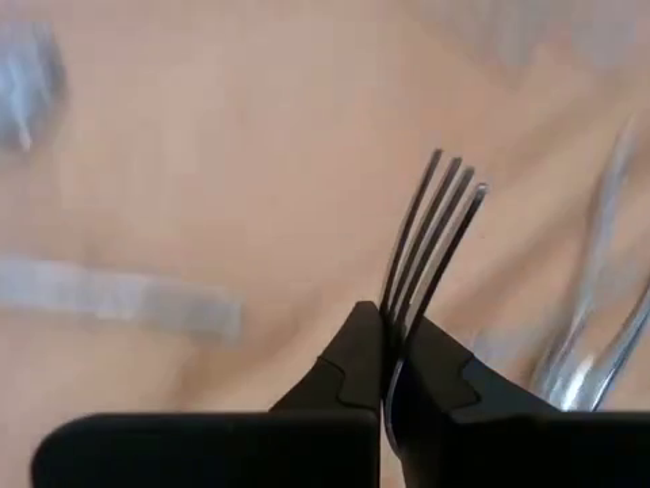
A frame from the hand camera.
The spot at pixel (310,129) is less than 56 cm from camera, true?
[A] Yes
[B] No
[A]

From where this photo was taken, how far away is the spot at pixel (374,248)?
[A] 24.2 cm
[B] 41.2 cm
[A]

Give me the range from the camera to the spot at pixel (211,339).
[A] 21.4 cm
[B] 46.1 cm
[A]

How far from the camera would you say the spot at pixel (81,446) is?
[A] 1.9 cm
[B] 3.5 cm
[B]

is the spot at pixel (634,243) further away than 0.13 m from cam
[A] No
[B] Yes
[B]

